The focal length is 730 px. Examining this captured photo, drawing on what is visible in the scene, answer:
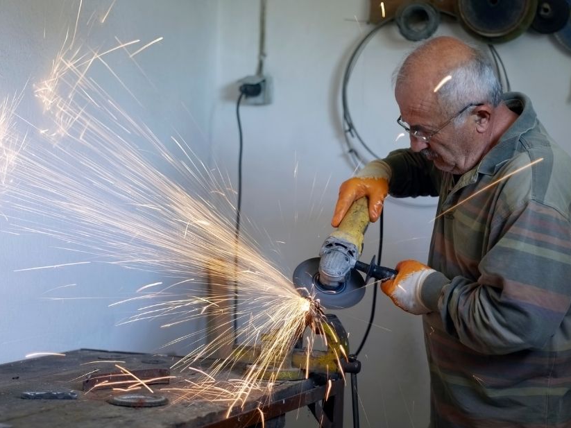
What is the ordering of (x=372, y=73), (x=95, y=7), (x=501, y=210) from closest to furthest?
(x=501, y=210), (x=95, y=7), (x=372, y=73)

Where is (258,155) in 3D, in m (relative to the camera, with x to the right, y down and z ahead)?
(-0.14, -0.30, 3.84)

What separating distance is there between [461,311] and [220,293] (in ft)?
6.83

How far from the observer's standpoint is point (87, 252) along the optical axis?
293 cm

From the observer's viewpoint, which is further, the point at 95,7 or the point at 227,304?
the point at 227,304

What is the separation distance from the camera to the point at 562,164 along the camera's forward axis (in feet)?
6.73

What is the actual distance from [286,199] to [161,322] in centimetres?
88

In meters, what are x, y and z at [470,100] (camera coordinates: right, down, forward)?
(0.54, -0.33, 2.12)

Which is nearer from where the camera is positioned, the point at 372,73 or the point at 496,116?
the point at 496,116

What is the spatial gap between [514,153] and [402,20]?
4.91 ft

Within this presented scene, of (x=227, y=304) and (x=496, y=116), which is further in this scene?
(x=227, y=304)

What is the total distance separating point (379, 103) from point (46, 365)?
6.60 feet

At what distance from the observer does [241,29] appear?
3862 millimetres

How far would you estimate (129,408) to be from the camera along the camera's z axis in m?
1.78

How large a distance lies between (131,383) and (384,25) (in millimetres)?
2245

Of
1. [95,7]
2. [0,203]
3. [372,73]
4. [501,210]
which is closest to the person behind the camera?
[501,210]

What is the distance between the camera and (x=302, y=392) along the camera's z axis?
6.87 feet

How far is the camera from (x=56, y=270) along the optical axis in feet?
8.96

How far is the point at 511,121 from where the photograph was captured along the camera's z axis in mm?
2249

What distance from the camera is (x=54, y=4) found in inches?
104

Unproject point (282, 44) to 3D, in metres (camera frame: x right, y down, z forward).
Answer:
(-0.01, -0.88, 3.79)

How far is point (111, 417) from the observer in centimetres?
169

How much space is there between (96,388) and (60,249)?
2.86 ft
